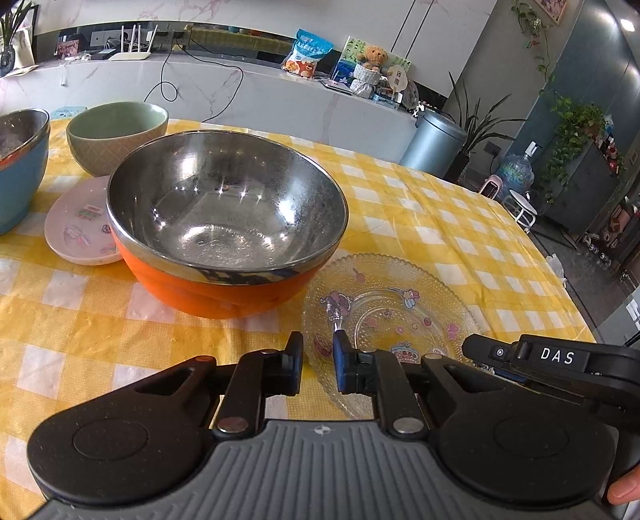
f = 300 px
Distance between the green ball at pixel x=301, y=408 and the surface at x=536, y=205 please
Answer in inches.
not in frame
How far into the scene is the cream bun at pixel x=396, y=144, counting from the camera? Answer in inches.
not in this picture
Of the orange steel bowl at pixel x=224, y=224 and the surface at x=109, y=197, which lies nearer to the camera?
surface at x=109, y=197
